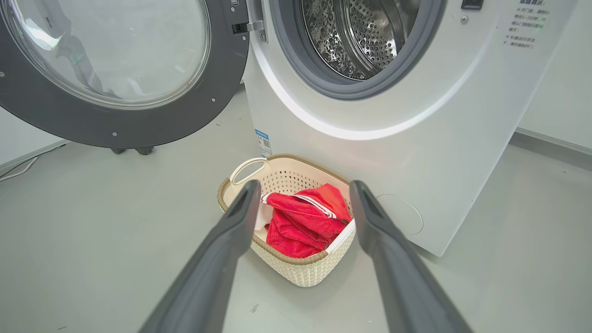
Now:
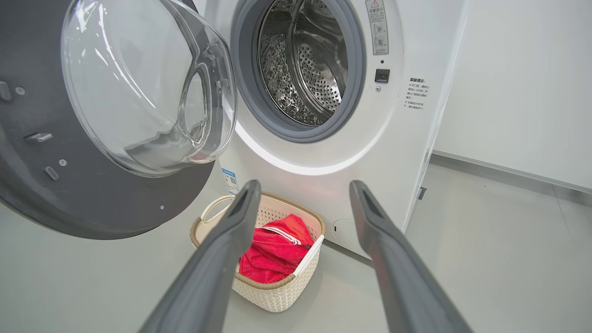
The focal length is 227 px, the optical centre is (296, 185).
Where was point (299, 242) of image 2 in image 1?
[333, 215]
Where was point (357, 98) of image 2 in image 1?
[430, 36]
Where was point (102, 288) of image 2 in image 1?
[134, 242]
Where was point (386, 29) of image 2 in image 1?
out of view
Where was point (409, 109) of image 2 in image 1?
[511, 48]
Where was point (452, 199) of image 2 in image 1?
[521, 181]
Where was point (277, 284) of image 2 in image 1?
[306, 260]
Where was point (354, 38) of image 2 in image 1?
out of view
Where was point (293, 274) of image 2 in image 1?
[325, 251]
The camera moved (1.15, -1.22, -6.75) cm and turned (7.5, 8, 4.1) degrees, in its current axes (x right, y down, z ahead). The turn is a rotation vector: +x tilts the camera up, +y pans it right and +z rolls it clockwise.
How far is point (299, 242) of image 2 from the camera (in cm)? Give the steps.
In image 1: (333, 215)
Lens distortion: small
Without the rotation = (333, 215) rotated by (-7.5, -8, -4.1) degrees = (305, 244)
Parallax in x = 305 - 299 = 6 px, too small to triangulate
Depth ~ 51.3 cm
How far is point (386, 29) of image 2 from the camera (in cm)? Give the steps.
In image 1: out of view, so can't triangulate
Depth ~ 33.1 cm
